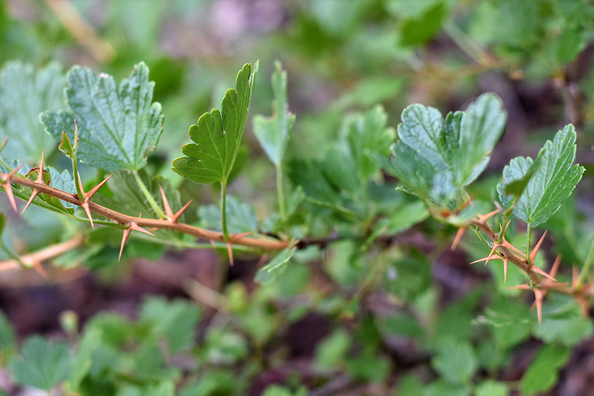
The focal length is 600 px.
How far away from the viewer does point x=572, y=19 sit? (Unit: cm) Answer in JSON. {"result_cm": 15.4}
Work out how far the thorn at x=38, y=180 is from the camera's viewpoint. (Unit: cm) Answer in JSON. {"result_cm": 11.2}
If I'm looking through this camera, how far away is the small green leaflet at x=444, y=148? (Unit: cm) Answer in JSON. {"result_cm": 12.1}
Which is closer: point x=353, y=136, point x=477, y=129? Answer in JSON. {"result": "point x=477, y=129"}
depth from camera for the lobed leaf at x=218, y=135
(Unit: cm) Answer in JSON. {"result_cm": 12.0}
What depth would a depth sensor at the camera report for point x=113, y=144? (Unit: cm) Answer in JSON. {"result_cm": 13.2}
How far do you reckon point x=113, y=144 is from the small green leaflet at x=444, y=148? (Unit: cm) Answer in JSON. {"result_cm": 7.2}
